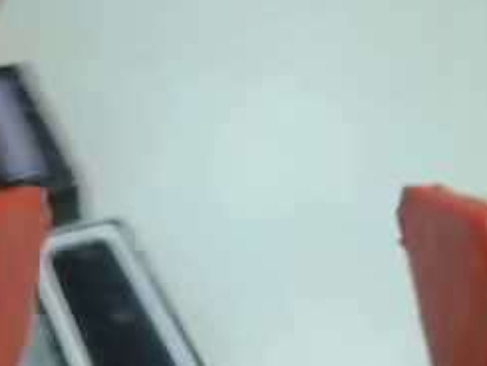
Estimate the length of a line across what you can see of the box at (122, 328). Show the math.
Actual span: about 4.4 cm
Edge pixels: (64, 357), (167, 306)
Apparent span = sqrt((167 - 64)^2 + (357 - 306)^2) = 115 px
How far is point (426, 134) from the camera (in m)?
0.38
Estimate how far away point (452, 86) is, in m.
0.42
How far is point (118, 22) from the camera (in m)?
0.42
